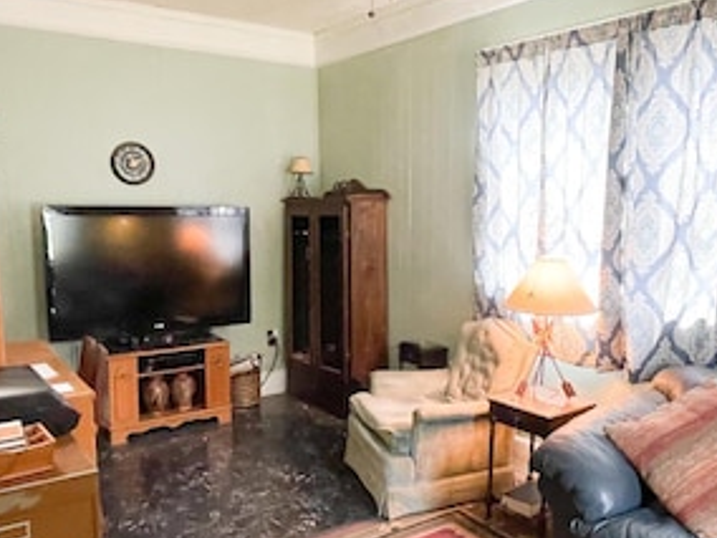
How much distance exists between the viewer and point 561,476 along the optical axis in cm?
222

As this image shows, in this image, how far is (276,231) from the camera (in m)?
5.12

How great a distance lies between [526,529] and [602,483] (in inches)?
34.2

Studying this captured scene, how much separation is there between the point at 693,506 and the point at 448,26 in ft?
9.52

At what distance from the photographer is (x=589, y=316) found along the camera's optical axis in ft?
9.91

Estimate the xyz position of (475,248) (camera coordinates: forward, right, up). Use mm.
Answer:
(3645, 671, 105)

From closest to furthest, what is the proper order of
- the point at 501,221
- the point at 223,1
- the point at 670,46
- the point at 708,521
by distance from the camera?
the point at 708,521
the point at 670,46
the point at 501,221
the point at 223,1

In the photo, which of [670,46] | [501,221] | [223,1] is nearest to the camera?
[670,46]

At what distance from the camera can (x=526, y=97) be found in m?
3.31

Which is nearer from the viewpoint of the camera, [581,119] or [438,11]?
[581,119]

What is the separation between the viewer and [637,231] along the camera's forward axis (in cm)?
279

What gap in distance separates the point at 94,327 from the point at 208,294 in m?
0.73

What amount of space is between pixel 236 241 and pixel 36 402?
2.57 meters

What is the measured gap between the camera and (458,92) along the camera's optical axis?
3.81 metres

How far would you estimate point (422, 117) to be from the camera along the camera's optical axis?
4.08m

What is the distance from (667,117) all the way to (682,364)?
1026mm

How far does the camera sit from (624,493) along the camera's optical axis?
213 centimetres

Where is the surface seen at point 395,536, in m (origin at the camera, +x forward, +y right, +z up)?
(2.82, 0.17, -1.17)

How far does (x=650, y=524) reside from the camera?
6.60 feet

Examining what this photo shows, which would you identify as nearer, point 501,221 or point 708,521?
point 708,521

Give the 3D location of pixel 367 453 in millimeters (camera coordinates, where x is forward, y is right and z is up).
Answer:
(3226, 57, -919)

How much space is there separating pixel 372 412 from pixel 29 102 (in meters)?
2.84

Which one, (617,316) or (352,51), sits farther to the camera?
(352,51)
